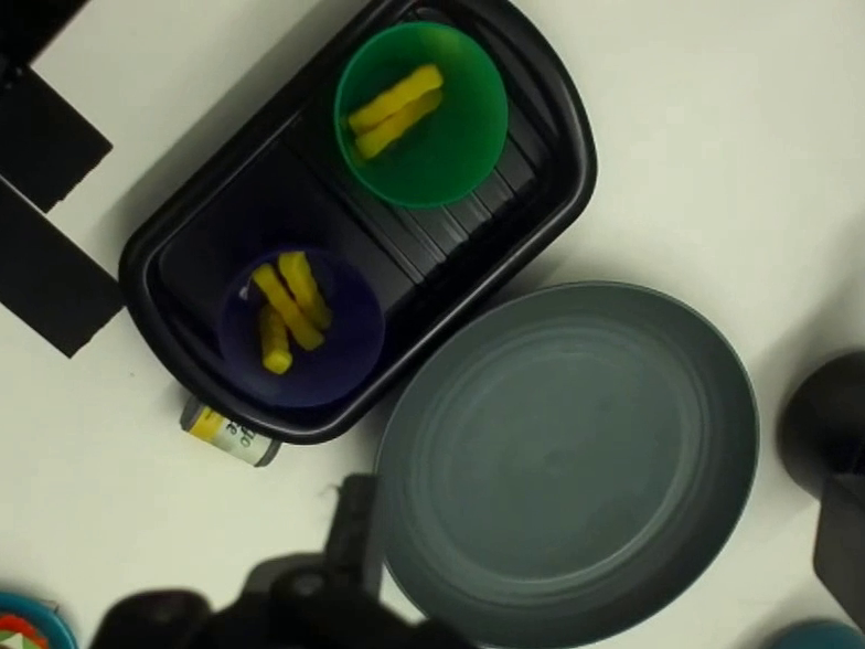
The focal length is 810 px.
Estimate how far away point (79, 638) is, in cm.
50.3
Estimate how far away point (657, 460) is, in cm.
54.0
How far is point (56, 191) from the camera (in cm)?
40.9
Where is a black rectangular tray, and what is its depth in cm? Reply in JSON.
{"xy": [439, 255], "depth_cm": 46.1}
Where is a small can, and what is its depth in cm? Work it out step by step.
Position in the image: (209, 426)
Edge pixels: (184, 411), (273, 458)
Size in pixels = sqrt((273 - 184)^2 + (458 - 411)^2) = 101 px
Physical size: about 5.5 cm
Depth = focal length * physical size / size in pixels = 810 * 5.5 / 101 = 44.1 cm
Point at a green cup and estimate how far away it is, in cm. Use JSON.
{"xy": [429, 169], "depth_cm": 39.8}
